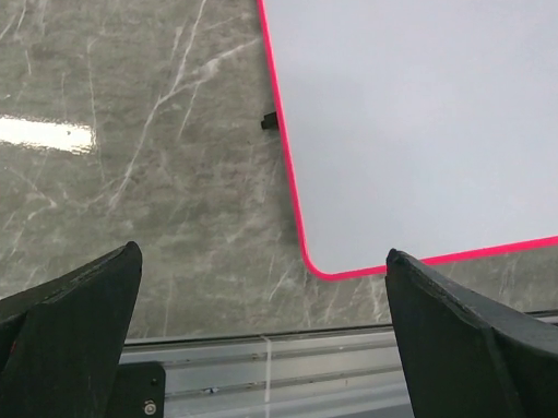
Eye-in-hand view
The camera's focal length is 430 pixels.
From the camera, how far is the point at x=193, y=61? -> Roughly 0.410 metres.
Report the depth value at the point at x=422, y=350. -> Roughly 0.111 metres.
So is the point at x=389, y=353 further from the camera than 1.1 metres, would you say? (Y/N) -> N.
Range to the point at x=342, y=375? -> Roughly 0.477 metres.
